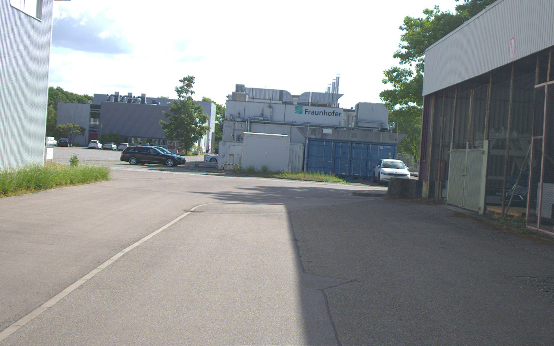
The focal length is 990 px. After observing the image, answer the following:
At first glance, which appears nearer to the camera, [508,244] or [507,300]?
[507,300]

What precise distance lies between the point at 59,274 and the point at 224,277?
1939 mm

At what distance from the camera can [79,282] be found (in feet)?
36.3

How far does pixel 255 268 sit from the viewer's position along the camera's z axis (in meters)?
12.9

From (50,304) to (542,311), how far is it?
5095 millimetres

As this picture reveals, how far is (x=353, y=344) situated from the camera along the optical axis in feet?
26.7

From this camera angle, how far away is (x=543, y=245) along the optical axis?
18.5m

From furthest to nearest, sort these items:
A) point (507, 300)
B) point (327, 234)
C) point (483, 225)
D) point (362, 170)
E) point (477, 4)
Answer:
point (362, 170), point (477, 4), point (483, 225), point (327, 234), point (507, 300)

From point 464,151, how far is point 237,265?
65.2ft

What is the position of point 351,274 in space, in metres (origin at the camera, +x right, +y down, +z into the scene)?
(0.98, 1.34, 12.73)

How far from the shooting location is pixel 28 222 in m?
17.6

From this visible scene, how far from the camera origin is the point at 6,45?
101 ft

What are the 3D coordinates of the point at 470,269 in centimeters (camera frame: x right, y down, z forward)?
(276, 141, 1399)

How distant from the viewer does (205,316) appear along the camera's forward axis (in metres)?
9.17

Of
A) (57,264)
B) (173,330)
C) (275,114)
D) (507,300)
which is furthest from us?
(275,114)

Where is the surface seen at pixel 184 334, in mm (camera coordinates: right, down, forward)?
(-754, 1368, 8244)

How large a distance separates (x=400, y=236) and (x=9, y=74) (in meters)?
16.6

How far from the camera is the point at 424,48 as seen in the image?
44.8 meters

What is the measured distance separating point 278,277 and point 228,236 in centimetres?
584

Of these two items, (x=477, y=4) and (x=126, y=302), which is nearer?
(x=126, y=302)

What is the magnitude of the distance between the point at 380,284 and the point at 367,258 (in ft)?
9.99

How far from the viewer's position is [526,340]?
28.3ft

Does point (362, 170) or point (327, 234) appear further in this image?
point (362, 170)
